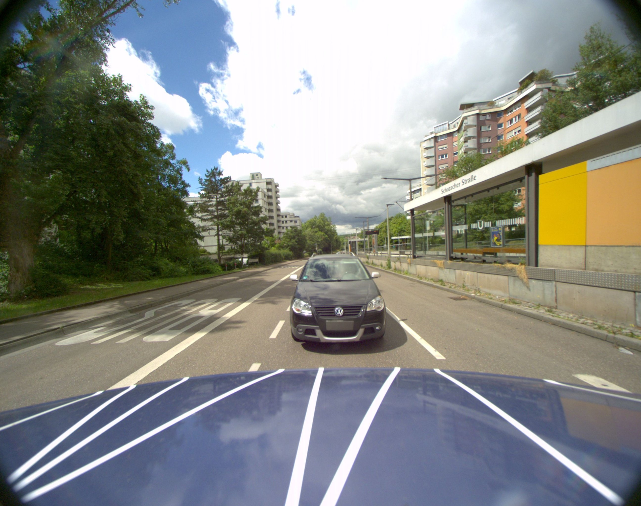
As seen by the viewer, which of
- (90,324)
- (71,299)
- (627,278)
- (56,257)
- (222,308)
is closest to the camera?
(627,278)

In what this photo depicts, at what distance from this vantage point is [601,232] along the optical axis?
154 inches

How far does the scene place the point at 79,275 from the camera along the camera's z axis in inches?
493

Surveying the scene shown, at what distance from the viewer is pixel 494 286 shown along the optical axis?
21.1 feet

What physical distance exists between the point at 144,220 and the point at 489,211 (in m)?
39.7

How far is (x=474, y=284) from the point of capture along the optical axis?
7.30 metres

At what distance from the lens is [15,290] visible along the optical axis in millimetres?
7846

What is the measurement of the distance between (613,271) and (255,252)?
30018 mm

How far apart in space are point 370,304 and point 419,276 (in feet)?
29.6

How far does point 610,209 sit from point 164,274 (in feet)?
72.2

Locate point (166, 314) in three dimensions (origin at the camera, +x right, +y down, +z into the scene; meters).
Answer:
(-4.63, 1.76, 6.70)

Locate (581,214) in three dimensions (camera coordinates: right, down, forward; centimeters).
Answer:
(486, -77, 422)

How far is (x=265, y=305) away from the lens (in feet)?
24.6

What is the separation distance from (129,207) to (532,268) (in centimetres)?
1833

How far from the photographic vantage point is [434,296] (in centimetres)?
788

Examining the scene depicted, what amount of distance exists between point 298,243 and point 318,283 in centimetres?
4370

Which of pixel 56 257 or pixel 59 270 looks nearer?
pixel 59 270

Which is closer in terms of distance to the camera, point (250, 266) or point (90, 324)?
point (90, 324)

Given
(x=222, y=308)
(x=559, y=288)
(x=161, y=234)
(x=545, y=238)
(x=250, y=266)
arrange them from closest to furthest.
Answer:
1. (x=559, y=288)
2. (x=545, y=238)
3. (x=222, y=308)
4. (x=161, y=234)
5. (x=250, y=266)

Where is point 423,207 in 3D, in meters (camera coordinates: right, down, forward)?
(4.92, -2.30, 10.88)

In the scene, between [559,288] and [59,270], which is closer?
[559,288]

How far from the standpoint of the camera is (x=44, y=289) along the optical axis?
26.6ft

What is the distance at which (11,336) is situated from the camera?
15.6 feet
